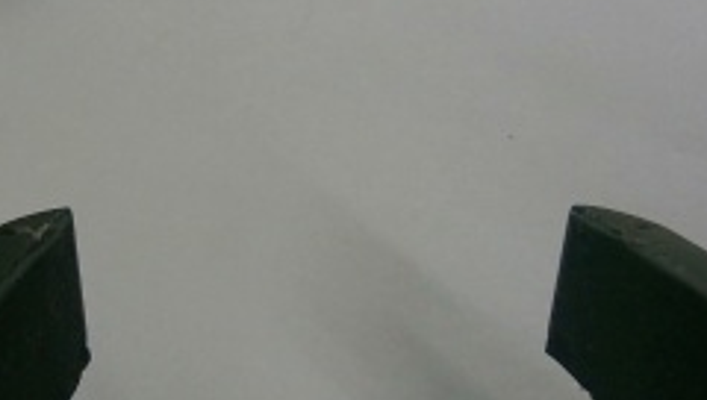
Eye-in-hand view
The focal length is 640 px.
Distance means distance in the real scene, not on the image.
As the crow flies, the spot at (163, 348) to the spot at (528, 375) is 0.092 m.
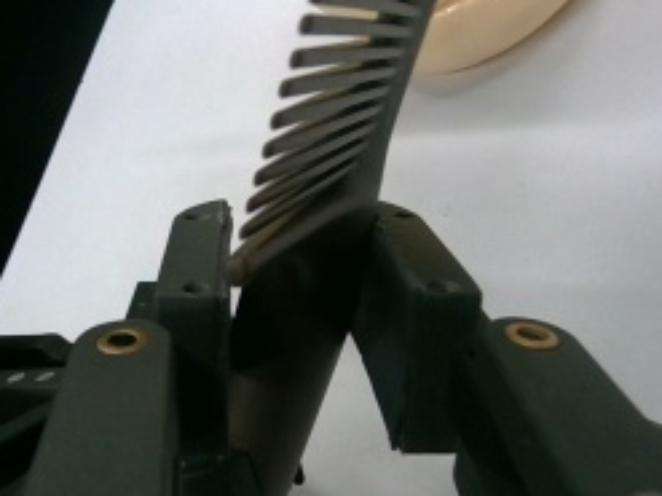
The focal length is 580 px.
As the crow flies, the spot at (266, 315) to the spot at (456, 360) is 0.029 m.
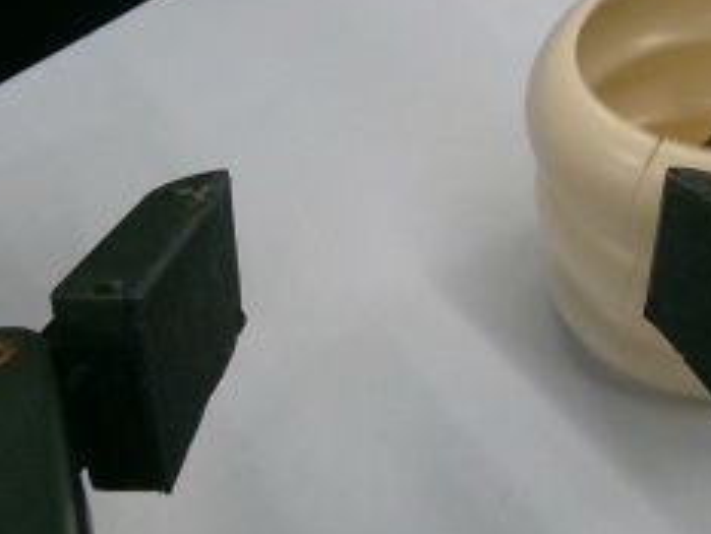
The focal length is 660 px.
As the crow flies, the spot at (129, 19) to the spot at (471, 138) is 0.285 m.
